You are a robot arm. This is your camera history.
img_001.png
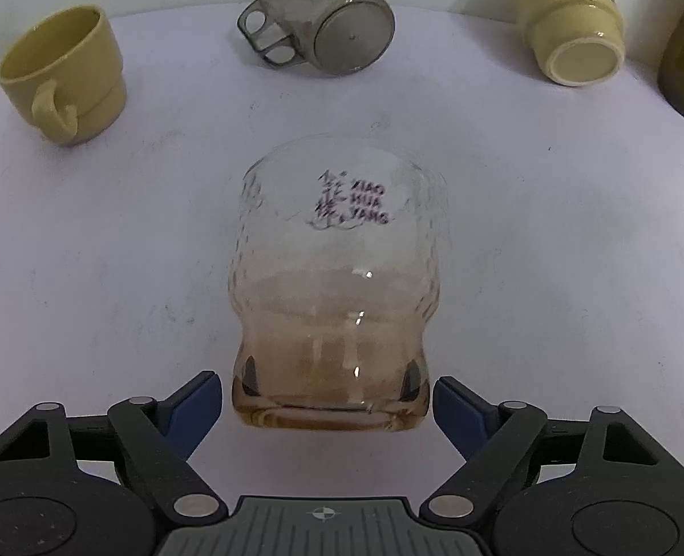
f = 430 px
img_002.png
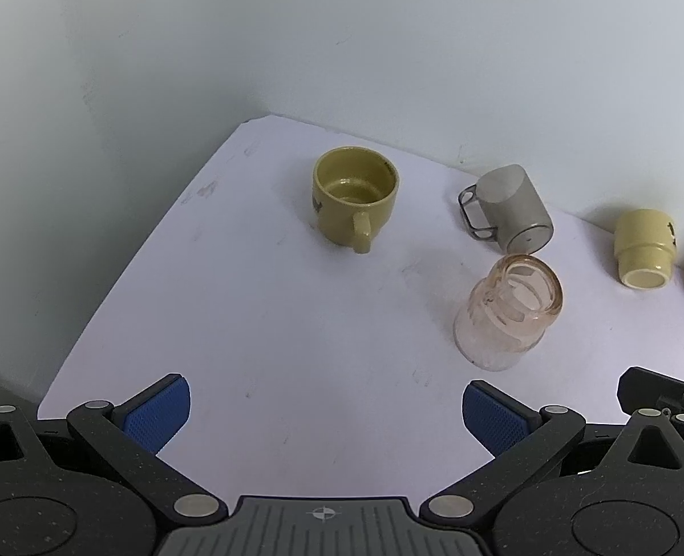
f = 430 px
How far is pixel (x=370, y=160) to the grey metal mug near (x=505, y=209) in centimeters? About 16.2 cm, straight-line.
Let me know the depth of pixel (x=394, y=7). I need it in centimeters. The depth is 41.3 cm.
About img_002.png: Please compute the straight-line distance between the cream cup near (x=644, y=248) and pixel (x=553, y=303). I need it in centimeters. 21.3 cm or so.
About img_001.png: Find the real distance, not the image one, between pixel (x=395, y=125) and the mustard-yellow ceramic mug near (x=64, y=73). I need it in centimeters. About 21.5 cm apart.
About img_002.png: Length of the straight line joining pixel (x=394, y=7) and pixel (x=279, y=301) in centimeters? Close to 35.1 cm.
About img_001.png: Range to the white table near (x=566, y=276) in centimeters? Estimated at 21.9 cm.
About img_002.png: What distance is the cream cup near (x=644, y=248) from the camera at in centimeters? About 42.6 cm from the camera.
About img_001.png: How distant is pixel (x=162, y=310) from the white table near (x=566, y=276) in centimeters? My estimate is 22.0 cm.
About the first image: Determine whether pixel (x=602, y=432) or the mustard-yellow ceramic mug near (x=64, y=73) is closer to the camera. Pixel (x=602, y=432) is the nearer one.
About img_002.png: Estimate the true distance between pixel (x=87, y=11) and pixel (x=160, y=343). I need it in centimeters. Around 56.6 cm.
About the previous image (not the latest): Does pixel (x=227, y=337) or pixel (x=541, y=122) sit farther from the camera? Pixel (x=541, y=122), by depth.
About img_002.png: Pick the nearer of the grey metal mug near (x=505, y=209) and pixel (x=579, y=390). Should be pixel (x=579, y=390).
